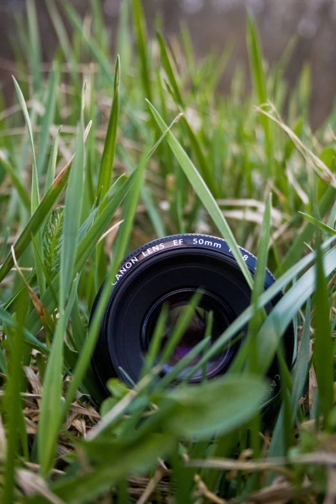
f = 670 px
The real width of the black camera lens at (176, 290) is roughly 7 cm.
The width across the lens glass works out to 3 cm.
